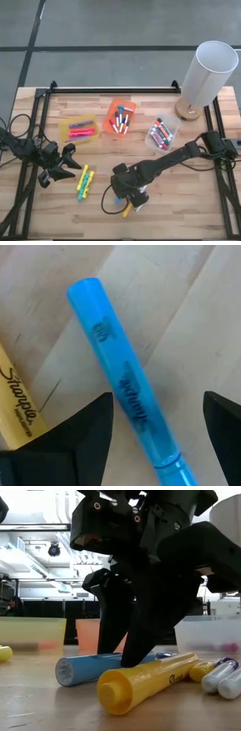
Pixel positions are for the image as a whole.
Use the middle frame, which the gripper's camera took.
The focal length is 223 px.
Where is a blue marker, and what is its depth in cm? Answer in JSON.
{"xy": [123, 389], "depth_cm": 10.3}
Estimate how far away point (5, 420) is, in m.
0.10
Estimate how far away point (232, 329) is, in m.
0.12
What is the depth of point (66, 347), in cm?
11.5
